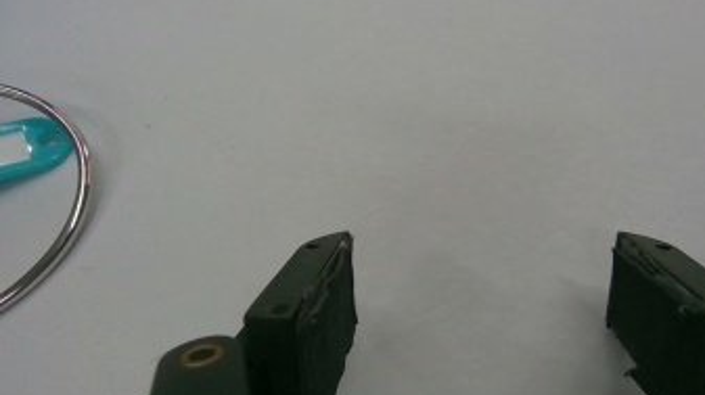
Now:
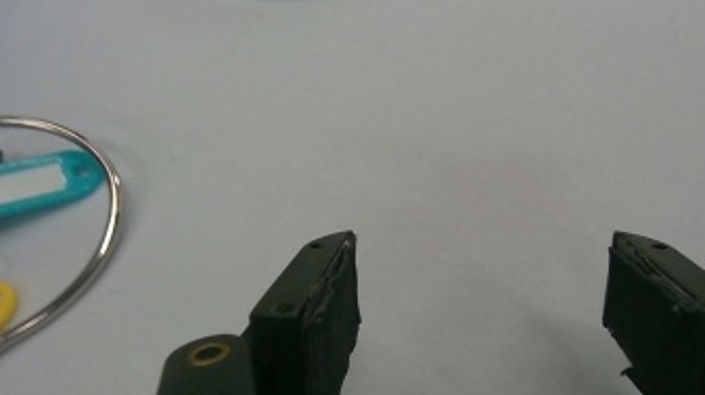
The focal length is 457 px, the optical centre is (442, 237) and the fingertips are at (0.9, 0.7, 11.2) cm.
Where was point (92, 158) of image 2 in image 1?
[59, 126]
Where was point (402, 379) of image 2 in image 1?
[401, 370]
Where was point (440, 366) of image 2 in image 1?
[438, 363]
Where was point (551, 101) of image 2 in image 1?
[550, 65]
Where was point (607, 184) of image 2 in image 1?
[611, 158]
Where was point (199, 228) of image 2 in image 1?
[177, 201]
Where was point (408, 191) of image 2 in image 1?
[401, 158]
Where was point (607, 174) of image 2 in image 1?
[611, 146]
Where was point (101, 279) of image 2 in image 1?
[71, 255]
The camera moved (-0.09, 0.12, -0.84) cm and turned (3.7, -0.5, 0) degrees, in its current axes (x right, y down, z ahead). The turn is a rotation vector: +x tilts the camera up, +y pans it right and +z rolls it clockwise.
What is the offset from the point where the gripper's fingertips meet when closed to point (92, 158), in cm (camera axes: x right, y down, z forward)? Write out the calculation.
Match in image 1: (59, 126)
Lens distortion: small
Corrected for the turn = (59, 126) rotated by (-3.7, 0.5, 0) degrees = (71, 157)
Disparity in x = 71 - 92 = -21 px
Pixels from centre = 71 - 442 = -371 px
Depth = (focal length * move right - pixels from centre * move ahead) / disparity = (457 * (-0.09) - (-371) * (-0.84)) / (-21) = (-41.13 - 311.64) / (-21) = -352.77 / (-21) = 16.8 cm
Right of the camera: about -13.1 cm
Down from the camera: about -3.0 cm
From the fingertips = (right, down, depth) - fingertips = (-13.1, -3.0, 16.8) - (0.9, 0.7, 11.2) = (-14.0, -3.7, 5.6) cm
Is that point where the fingertips would close? no
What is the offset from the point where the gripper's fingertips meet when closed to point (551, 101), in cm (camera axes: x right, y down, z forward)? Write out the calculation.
Match in image 1: (550, 65)
Lens distortion: small
Corrected for the turn = (550, 65) rotated by (-3.7, 0.5, 0) degrees = (552, 98)
Disparity in y = 98 - 101 = -3 px, too small to triangulate
Depth by eye: about 17.2 cm
Right of the camera = (x - centre x) * depth / focal length = (551 - 442) * 17.2 / 457 = 4.1 cm
Down from the camera = (y - centre y) * depth / focal length = (101 - 237) * 17.2 / 457 = -5.1 cm
From the fingertips = (right, down, depth) - fingertips = (4.1, -5.1, 17.2) - (0.9, 0.7, 11.2) = (3.2, -5.8, 6.0) cm
Is that point where the fingertips would close? no
